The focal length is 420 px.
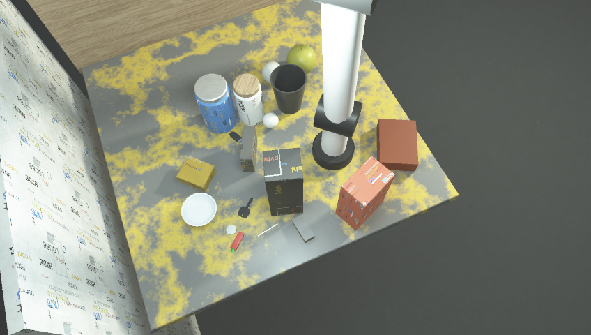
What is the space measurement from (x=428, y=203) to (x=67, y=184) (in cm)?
78.7

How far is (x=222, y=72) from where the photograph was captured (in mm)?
1153

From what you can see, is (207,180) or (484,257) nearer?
(207,180)

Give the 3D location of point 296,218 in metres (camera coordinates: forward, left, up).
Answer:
(0.951, -0.002, -0.114)

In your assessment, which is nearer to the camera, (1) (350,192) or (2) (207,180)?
(1) (350,192)

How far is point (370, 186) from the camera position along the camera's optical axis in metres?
0.830

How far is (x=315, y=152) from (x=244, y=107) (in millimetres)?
198

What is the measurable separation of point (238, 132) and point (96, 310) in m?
0.513

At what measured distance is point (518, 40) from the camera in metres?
2.210

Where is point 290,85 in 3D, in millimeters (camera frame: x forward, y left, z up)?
(1084, 12, 211)

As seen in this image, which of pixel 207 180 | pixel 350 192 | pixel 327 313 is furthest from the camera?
pixel 327 313

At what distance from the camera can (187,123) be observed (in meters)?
1.083

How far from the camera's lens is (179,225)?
965 millimetres

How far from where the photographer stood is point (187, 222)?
0.946 m

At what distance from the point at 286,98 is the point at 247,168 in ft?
0.632

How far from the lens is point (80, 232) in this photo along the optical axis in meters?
0.830

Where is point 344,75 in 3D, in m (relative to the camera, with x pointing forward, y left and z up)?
(0.664, -0.077, 0.146)

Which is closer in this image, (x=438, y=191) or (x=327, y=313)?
(x=438, y=191)

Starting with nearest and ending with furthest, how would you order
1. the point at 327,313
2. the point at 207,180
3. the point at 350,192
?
the point at 350,192, the point at 207,180, the point at 327,313

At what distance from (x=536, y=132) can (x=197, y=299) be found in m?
1.769

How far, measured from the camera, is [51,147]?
2.808 feet

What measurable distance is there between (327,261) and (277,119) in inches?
33.58

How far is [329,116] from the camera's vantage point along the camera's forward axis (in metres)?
0.840
